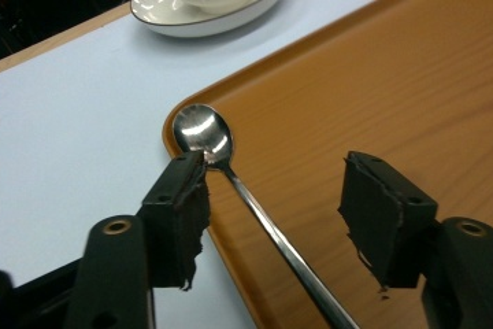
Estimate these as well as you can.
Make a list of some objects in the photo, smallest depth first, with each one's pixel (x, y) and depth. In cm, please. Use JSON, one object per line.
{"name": "metal spoon", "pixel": [196, 126], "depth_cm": 20.2}
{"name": "white saucer", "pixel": [173, 18], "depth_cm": 31.5}

